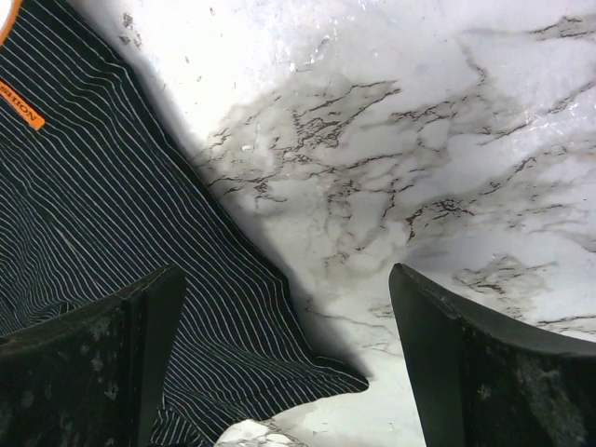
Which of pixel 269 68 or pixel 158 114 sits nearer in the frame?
pixel 269 68

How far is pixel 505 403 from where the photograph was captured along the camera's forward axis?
0.210 feet

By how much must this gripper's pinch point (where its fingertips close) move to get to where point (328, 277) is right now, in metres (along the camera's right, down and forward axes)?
(0.018, 0.004, 0.020)

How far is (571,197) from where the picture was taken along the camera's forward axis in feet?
0.41

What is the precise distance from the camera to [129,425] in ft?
0.33

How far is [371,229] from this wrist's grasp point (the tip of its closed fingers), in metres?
0.04

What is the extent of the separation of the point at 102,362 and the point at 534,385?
3.56 inches

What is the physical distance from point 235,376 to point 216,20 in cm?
18.6

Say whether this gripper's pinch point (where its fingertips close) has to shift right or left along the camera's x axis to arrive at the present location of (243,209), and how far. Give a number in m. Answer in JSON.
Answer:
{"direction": "left", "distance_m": 0.020}

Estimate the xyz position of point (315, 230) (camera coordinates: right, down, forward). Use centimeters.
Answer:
(0.6, 0.2, 15.9)

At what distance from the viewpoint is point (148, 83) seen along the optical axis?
0.15m

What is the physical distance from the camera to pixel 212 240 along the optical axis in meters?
0.17

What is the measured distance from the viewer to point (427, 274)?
0.15 m

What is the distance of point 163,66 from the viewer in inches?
5.62

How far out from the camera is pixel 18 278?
234 mm

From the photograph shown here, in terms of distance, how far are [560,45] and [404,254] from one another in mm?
86

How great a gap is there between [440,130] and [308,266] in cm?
8.1

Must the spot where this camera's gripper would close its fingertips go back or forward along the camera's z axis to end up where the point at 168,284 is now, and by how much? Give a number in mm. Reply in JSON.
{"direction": "back", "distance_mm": 20}

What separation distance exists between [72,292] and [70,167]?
0.09m

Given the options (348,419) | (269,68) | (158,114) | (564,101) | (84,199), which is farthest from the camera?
(348,419)

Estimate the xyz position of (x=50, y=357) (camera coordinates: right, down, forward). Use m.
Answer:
(-0.049, 0.025, 0.070)

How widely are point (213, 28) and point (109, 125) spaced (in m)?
0.07

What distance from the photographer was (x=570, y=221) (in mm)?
127

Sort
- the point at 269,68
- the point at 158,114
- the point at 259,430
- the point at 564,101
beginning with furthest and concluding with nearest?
the point at 259,430
the point at 158,114
the point at 269,68
the point at 564,101

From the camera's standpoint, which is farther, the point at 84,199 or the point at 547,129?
the point at 84,199

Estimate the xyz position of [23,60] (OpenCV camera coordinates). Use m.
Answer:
(-0.115, -0.069, 0.149)
